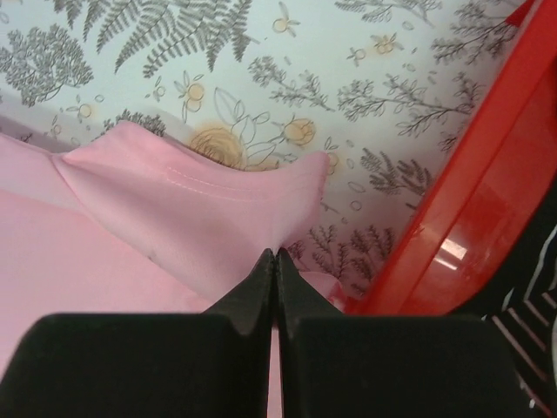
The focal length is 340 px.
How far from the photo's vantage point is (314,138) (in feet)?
0.695

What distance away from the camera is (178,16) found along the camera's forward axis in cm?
21.7

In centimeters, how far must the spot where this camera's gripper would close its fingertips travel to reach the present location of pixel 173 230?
8.6

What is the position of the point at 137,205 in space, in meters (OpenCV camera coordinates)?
(-0.087, -0.004, 0.212)

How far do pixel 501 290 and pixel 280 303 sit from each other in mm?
169

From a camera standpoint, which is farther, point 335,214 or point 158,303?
point 158,303

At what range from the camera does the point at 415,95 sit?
200mm

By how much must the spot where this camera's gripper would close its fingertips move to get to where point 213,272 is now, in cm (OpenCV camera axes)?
(-3.7, 1.6, 5.3)

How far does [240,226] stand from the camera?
0.211 m

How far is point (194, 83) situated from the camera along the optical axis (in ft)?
0.721

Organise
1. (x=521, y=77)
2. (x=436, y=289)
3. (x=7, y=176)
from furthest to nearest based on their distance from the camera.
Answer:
(x=7, y=176)
(x=436, y=289)
(x=521, y=77)

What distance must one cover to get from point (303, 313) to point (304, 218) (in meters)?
0.082

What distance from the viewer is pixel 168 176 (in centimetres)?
21.7

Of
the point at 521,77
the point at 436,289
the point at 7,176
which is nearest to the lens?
the point at 521,77

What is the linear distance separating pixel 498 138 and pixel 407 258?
5.7 cm

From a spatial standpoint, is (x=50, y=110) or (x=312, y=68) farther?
(x=50, y=110)

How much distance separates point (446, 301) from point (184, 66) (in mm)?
219

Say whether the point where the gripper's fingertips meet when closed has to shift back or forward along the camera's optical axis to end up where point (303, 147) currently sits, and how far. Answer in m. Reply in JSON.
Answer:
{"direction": "forward", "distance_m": 0.064}

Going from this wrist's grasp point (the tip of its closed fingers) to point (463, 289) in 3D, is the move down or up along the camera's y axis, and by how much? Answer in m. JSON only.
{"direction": "down", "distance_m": 0.026}

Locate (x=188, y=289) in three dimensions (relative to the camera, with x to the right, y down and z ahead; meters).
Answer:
(-0.062, 0.052, 0.233)

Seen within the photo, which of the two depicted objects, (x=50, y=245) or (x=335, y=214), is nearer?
(x=335, y=214)

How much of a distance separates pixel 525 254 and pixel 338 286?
4.22 inches

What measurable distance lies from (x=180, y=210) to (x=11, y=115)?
0.150 metres

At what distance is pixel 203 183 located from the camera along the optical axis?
0.216 m

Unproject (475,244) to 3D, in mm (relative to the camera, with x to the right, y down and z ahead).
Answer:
(113, 18, 195)

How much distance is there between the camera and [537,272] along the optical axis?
18.9cm

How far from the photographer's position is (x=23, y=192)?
0.761 feet
